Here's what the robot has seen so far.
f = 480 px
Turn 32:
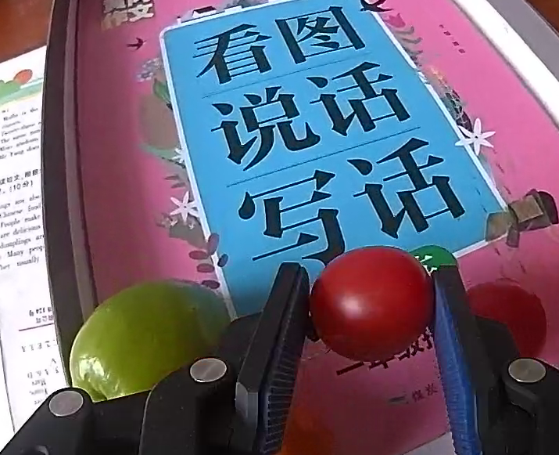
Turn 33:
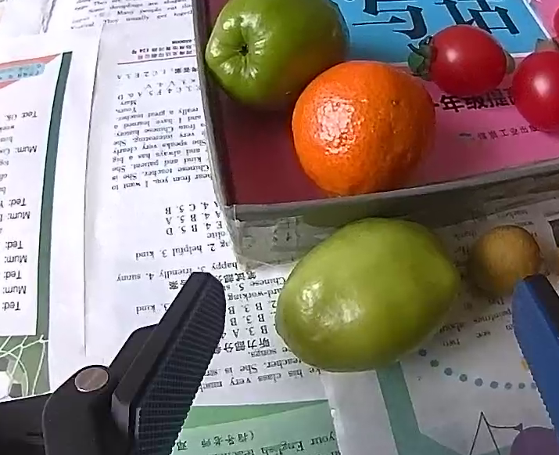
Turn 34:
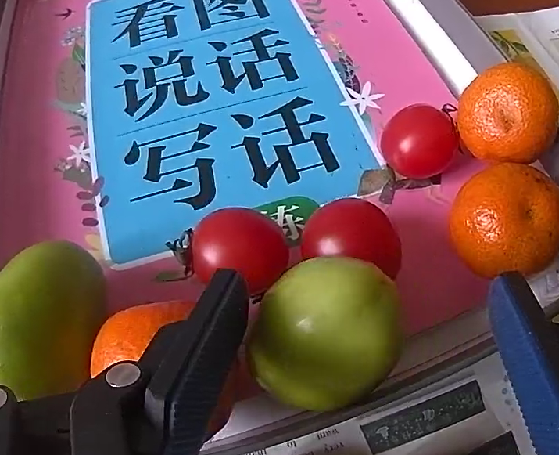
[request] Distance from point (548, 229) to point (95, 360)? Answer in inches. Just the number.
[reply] 5.5
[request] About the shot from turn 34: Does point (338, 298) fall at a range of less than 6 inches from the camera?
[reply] Yep.
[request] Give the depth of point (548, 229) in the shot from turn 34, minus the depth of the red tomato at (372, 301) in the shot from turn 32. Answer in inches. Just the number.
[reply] 1.1
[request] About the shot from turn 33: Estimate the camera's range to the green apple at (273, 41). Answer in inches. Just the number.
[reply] 5.2
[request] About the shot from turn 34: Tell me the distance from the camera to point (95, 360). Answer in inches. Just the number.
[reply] 4.7
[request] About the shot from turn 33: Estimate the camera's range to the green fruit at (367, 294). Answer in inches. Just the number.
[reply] 4.6
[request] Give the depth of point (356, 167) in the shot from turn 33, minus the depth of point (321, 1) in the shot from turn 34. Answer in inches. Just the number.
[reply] -4.4
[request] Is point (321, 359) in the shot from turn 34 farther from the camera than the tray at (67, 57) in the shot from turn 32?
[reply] Nope.
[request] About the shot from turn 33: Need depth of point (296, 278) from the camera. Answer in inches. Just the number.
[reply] 4.9
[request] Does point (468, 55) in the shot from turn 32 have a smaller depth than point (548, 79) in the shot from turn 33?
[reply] Nope.
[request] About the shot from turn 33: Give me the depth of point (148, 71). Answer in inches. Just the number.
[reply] 7.6
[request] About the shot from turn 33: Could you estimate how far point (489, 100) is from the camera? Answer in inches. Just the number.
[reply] 7.0
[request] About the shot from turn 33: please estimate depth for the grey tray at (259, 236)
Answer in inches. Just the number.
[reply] 5.3
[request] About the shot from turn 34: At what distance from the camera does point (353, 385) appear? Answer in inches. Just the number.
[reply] 4.6
